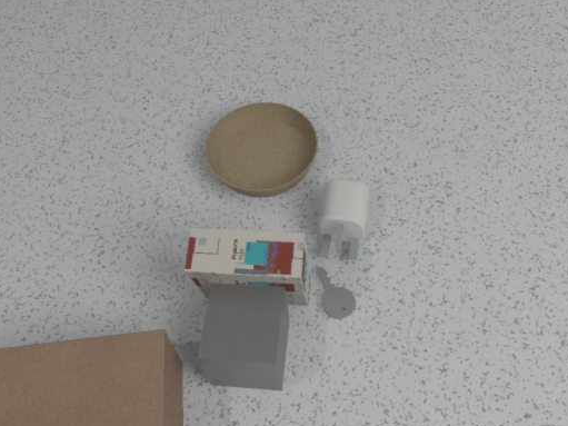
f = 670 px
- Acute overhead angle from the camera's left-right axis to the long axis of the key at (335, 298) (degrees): 75°
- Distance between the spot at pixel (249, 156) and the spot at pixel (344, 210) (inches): 4.7in
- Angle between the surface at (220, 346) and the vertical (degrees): 90°
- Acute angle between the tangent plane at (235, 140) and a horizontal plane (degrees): 0°
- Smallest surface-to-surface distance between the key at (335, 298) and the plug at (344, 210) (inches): 0.3in
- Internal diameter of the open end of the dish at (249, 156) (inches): 3.7in
